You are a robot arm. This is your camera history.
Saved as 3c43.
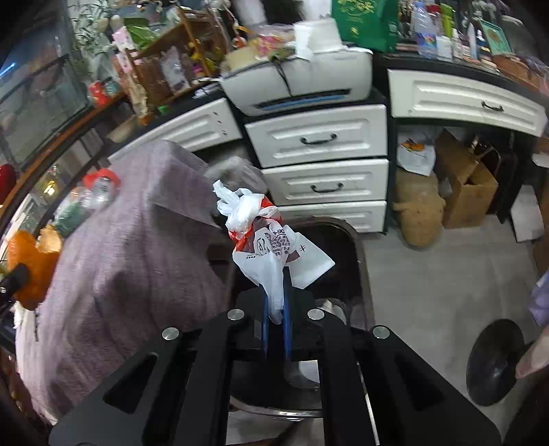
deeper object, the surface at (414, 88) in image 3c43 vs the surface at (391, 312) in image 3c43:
surface at (391, 312) in image 3c43
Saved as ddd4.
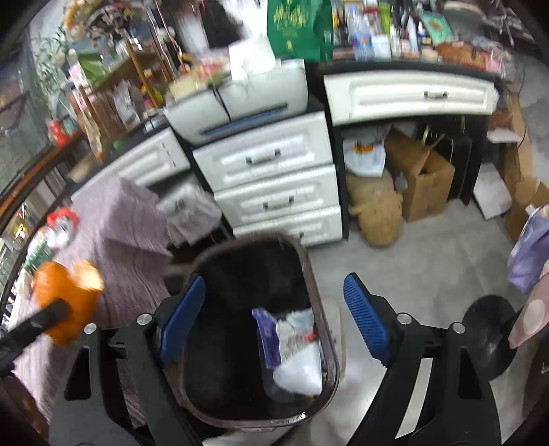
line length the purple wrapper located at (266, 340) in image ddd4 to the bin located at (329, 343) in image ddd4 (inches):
11.4
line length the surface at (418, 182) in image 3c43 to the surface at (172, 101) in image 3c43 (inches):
44.2
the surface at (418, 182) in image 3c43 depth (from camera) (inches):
27.7
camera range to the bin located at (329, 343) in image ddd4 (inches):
8.2
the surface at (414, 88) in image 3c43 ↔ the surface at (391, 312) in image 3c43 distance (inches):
29.4
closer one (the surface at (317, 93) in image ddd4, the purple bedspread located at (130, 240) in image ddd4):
purple bedspread located at (130, 240) in image ddd4
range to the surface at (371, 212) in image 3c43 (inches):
29.5
